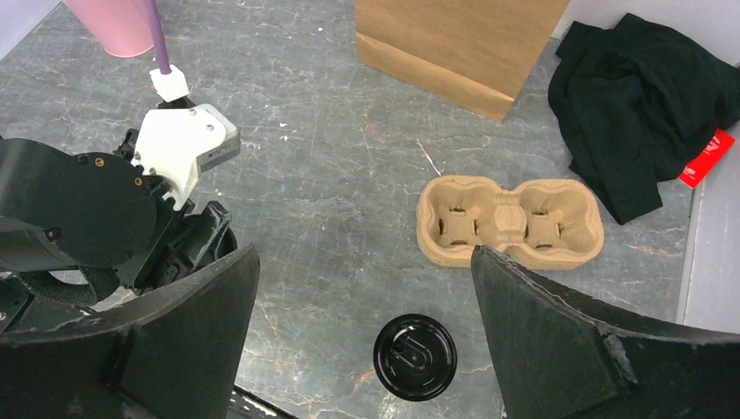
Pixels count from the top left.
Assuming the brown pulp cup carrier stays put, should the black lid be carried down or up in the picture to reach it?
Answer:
up
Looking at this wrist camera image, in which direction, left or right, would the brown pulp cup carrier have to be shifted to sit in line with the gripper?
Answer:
left
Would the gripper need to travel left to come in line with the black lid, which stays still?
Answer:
no
